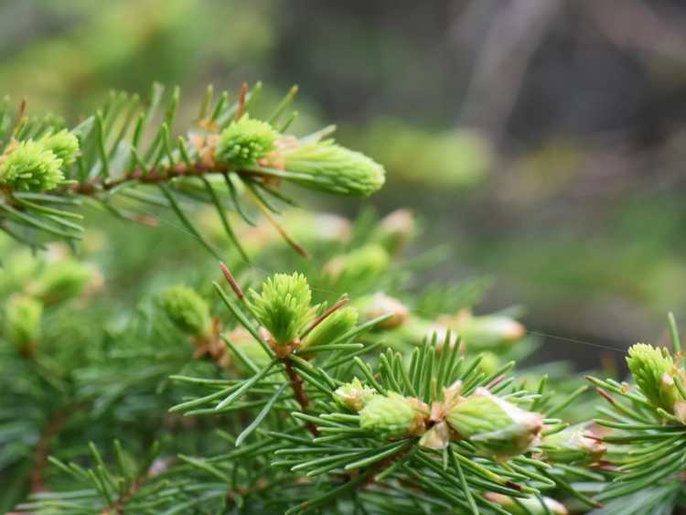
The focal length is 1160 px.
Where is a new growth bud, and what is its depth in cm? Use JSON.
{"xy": [334, 168], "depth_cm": 25.6}
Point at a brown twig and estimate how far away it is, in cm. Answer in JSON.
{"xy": [151, 177], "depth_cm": 26.5}
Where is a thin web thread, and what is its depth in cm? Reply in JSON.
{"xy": [340, 293], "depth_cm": 28.9}
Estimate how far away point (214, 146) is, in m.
0.260
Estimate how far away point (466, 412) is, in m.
0.214
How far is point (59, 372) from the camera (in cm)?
30.0
